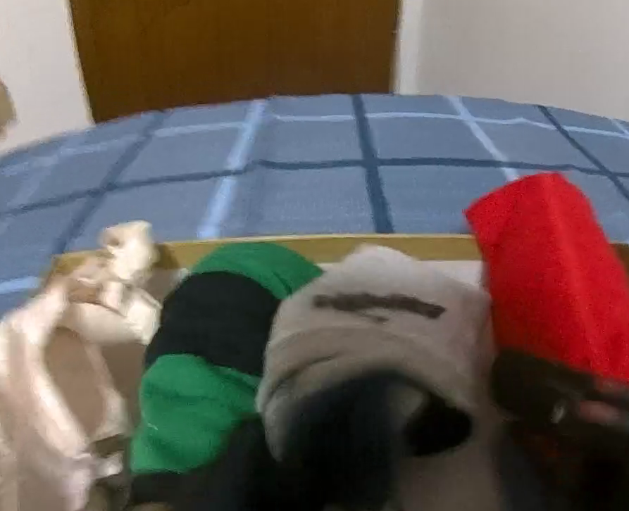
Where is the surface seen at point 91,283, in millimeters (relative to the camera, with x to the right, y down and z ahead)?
(-87, 8, 153)

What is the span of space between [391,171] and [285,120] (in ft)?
0.419

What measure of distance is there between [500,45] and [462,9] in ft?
0.441

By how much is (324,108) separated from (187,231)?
0.675 feet

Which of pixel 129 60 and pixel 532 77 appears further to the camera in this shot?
pixel 129 60

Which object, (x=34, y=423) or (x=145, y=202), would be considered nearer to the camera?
(x=34, y=423)

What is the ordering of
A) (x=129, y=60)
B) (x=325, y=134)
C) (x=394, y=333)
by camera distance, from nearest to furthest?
(x=394, y=333)
(x=325, y=134)
(x=129, y=60)

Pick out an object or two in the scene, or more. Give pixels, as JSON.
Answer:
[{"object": "cream garment", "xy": [9, 436]}]

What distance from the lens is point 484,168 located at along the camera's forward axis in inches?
11.39

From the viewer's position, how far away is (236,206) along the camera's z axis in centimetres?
25.7

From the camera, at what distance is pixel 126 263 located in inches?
6.38

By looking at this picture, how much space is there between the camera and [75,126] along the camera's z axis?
946 mm

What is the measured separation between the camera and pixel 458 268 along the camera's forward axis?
0.606 ft

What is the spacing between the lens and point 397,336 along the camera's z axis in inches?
3.80

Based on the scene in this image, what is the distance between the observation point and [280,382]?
92 mm

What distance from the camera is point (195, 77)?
960 mm

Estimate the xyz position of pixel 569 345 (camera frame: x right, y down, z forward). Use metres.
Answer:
(0.072, 0.024, 0.106)

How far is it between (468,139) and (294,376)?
29.7cm
